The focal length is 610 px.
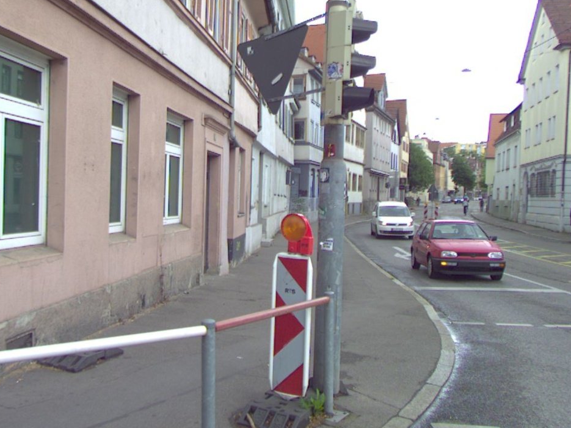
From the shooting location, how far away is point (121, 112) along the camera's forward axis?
784 centimetres

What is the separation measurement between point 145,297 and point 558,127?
127 feet

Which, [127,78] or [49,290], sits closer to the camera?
[49,290]

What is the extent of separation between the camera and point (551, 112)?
4295 centimetres

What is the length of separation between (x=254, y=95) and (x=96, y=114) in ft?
38.7

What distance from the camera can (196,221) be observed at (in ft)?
36.3

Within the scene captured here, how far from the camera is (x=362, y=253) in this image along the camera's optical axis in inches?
829

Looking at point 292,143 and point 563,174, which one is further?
point 563,174

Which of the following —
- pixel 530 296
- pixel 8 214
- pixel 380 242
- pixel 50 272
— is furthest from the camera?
pixel 380 242

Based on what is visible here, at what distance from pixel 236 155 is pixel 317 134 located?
88.4 ft

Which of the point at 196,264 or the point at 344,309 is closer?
the point at 344,309

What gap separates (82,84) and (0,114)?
4.08 ft

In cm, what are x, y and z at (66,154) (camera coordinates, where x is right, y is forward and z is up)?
(-219, 580, 58)

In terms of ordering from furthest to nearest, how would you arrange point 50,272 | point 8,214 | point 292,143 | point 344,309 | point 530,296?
point 292,143 → point 530,296 → point 344,309 → point 50,272 → point 8,214

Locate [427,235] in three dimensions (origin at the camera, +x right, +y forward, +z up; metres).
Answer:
(3.61, 16.61, -0.53)

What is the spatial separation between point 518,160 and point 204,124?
156ft

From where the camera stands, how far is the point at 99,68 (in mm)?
6507

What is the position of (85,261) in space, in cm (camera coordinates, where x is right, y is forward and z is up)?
(-215, 627, -49)

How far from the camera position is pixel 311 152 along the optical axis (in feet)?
128

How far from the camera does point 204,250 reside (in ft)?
43.3

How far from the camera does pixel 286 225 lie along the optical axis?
29746 millimetres

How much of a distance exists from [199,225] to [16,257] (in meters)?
6.35

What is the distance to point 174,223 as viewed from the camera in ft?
33.7
